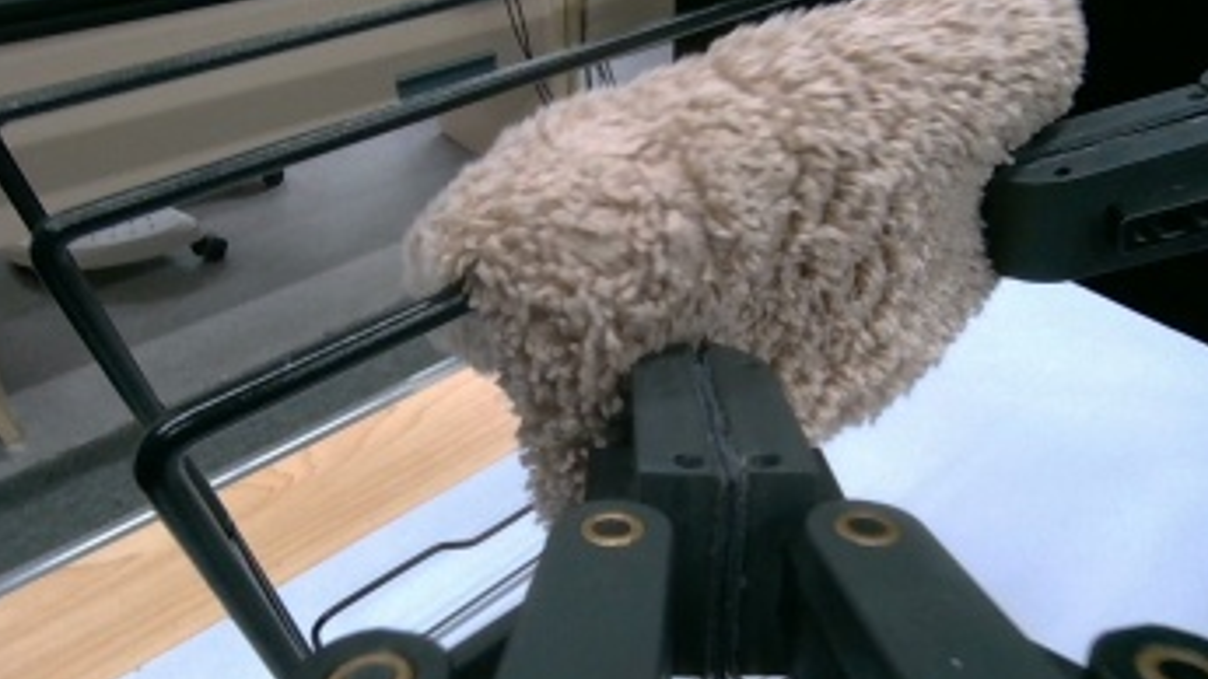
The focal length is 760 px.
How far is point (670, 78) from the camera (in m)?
0.127
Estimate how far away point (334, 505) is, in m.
0.416
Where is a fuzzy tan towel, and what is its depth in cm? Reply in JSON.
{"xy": [726, 201], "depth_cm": 10.5}
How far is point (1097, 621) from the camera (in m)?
0.348
